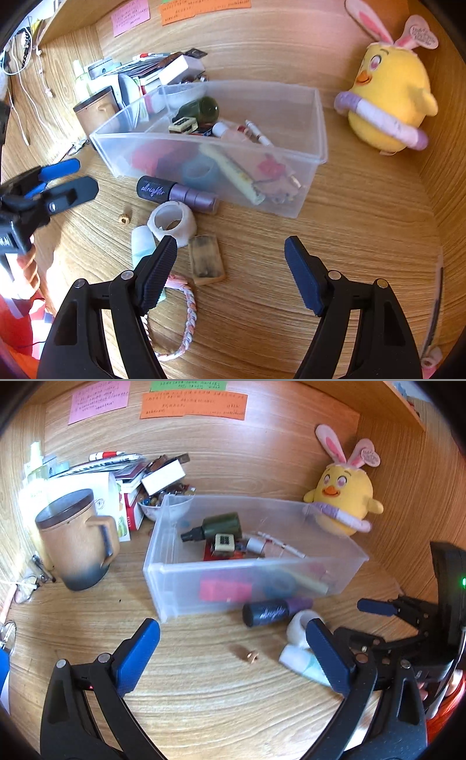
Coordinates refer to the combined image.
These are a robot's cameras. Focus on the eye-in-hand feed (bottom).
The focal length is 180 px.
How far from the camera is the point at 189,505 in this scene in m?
0.256

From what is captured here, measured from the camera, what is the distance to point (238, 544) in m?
0.259

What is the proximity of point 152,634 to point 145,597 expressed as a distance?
0.392 feet

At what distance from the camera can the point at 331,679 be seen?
0.063m

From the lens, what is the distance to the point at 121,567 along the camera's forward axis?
22.6 centimetres

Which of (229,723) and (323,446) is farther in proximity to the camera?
(323,446)

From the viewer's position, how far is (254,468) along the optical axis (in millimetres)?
356

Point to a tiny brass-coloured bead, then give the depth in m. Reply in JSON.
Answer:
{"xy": [251, 656], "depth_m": 0.158}

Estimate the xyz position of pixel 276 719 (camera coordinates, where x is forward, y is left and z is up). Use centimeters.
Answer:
(11.3, -3.8, -13.1)

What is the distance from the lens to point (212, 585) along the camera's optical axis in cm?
15.6

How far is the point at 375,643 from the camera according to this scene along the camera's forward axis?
0.108m

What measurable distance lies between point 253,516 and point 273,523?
0.045m

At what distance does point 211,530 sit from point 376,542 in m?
0.396

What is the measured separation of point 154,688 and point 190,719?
0.139ft

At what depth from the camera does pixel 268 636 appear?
7.08 inches

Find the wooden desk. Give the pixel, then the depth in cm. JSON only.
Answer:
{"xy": [204, 701], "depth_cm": 12.2}

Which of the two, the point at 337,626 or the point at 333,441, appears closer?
the point at 337,626

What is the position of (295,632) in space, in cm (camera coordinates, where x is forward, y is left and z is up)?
(16.3, -6.3, -6.3)
